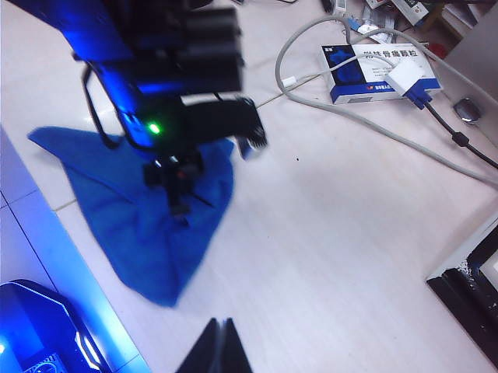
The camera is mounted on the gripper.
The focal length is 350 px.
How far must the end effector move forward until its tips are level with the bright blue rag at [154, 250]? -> 9.1 in
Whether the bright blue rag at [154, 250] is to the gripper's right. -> no
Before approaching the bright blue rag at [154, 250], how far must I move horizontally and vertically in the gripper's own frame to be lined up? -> left: 4.1 in, down: 7.2 in
